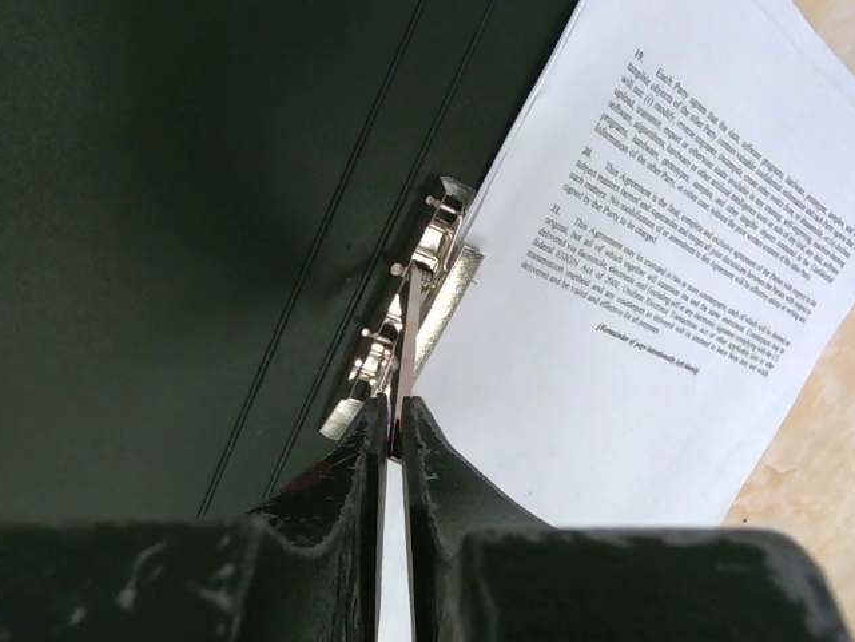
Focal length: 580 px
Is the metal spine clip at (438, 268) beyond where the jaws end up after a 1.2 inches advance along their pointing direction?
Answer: Yes.
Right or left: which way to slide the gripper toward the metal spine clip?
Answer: Right.
